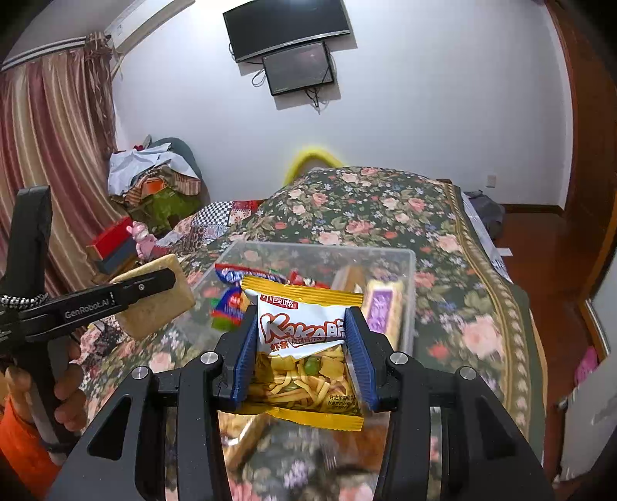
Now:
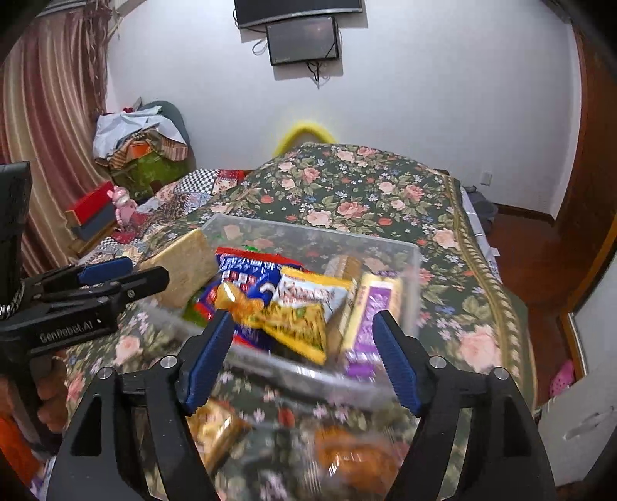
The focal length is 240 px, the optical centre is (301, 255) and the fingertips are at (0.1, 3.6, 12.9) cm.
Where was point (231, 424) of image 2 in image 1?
[257, 420]
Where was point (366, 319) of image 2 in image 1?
[371, 318]
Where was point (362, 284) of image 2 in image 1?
[367, 289]
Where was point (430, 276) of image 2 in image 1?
[434, 278]
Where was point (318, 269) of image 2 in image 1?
[329, 282]
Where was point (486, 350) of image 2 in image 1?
[488, 337]
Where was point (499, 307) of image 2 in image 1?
[500, 298]
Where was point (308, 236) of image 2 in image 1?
[321, 255]
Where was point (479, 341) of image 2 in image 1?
[481, 329]
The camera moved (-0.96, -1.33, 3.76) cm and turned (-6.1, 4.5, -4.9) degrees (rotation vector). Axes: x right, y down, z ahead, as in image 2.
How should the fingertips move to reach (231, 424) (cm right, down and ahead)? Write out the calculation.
In image 1: (257, 420)
Lens distortion: too large to triangulate
Depth by eye ≈ 15.6 cm
Right of the camera ≈ -5.8 cm
Down from the camera ≈ 14.0 cm
From the fingertips = (right, down, depth) - fingertips = (-5.8, 14.0, 15.6) - (0.1, 3.6, 12.9) = (-5.9, 10.4, 2.7) cm
If I closed now, would that point be between the fingertips? no
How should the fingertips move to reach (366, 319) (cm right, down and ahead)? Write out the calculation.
In image 1: (371, 318)
Lens distortion: small
Without the rotation = (371, 318) rotated by (6.1, -4.5, 4.9) degrees = (345, 295)
Shift in y = 295 - 319 = -24 px
Pixels from centre = 295 - 255 = 40 px
Depth = (focal length · move down - pixels from centre · move ahead) / shift = (240 · (-1.33) - 40 · 3.76) / (-24) = (-319.2 - 150.4) / (-24) = -469.6 / (-24) = 19.6 cm
Right of the camera ≈ 5.5 cm
Down from the camera ≈ 5.5 cm
From the fingertips = (right, down, depth) - fingertips = (5.5, 5.5, 19.6) - (0.1, 3.6, 12.9) = (5.4, 1.9, 6.7) cm
If I closed now, would that point be between the fingertips? no
